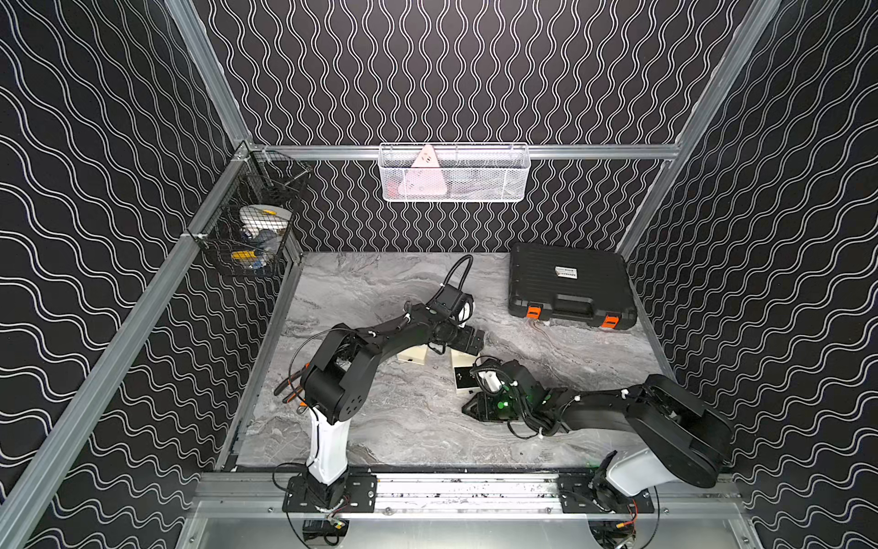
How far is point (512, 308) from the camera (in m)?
1.030
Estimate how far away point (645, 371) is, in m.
0.952
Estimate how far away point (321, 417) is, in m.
0.543
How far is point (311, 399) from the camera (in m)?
0.542
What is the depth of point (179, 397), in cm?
71.0
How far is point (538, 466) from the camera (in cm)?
80.3
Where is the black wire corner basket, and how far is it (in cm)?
(245, 228), 84.5 cm
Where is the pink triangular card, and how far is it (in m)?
(426, 178), 0.878 m
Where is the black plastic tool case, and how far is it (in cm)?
(546, 282), 106.5 cm
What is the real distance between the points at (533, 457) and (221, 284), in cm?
87.4
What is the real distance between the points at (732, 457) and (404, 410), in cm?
77.1
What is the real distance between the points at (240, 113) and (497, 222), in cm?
79.9
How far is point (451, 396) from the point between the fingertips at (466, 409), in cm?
5.5
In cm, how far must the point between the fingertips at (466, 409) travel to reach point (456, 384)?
6.8
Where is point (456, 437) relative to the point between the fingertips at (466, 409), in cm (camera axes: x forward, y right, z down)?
-2.7, -2.6, 5.8
